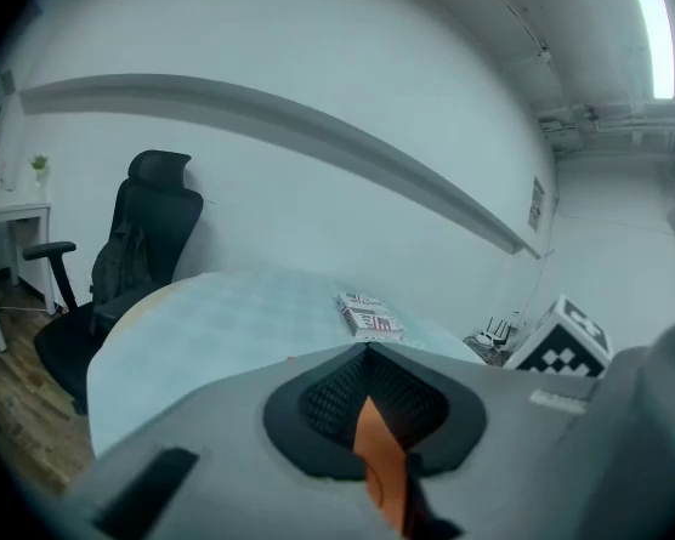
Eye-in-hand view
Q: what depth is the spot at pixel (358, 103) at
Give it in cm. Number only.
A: 65.0
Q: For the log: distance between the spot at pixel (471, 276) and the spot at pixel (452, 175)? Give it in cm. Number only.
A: 91.3
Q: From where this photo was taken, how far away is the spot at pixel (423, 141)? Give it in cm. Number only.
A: 76.9
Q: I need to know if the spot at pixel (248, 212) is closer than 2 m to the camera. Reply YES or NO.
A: YES.
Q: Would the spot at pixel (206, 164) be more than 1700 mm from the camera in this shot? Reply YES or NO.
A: NO.
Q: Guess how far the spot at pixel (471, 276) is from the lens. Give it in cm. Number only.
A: 133.2
